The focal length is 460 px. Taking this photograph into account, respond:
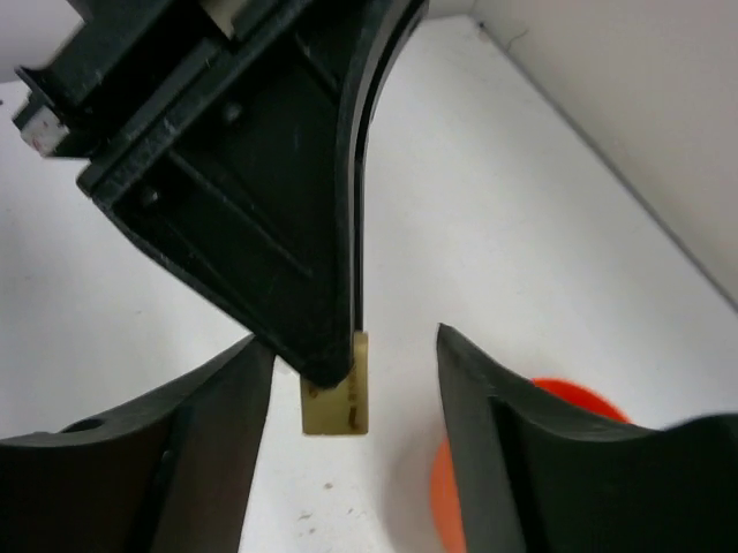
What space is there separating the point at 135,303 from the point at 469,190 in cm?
37.0

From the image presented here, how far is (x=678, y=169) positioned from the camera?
1.778 feet

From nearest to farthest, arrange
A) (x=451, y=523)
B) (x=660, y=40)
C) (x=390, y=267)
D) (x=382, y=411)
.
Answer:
(x=451, y=523) → (x=382, y=411) → (x=390, y=267) → (x=660, y=40)

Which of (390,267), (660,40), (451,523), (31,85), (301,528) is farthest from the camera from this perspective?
(660,40)

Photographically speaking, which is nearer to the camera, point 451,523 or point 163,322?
point 451,523

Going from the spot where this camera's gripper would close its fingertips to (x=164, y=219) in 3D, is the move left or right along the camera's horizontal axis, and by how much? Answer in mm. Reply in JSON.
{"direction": "left", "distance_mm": 49}

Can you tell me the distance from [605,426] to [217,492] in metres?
0.076

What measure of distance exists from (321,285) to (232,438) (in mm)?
46

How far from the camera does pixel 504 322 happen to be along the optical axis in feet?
1.481

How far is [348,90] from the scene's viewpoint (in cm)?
10.5

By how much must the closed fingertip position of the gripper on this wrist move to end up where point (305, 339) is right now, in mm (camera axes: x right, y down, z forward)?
(-14, -2, -17)

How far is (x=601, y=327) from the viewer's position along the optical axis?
1.532ft

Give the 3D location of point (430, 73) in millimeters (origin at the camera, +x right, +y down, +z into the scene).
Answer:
(83, -286, 628)

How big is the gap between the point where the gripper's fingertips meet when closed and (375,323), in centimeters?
27.9

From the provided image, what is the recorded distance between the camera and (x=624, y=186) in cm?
58.2

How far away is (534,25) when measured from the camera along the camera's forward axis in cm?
65.9

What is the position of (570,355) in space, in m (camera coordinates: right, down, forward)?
(0.196, 0.074, 0.445)

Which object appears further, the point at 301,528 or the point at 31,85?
the point at 301,528

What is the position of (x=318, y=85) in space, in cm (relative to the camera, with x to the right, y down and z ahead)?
(-1.3, -4.8, 11.1)

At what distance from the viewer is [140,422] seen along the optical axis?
0.076 m

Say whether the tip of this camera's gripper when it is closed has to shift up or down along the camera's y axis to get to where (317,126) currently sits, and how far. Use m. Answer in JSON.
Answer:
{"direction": "up", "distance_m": 0.058}

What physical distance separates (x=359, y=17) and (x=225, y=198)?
54 mm

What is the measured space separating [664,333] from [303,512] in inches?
15.90

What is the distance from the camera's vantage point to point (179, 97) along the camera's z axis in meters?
0.102

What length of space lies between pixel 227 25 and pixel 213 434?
0.088m

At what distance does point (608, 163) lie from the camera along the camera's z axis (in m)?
0.600

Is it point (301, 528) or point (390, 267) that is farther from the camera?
point (390, 267)
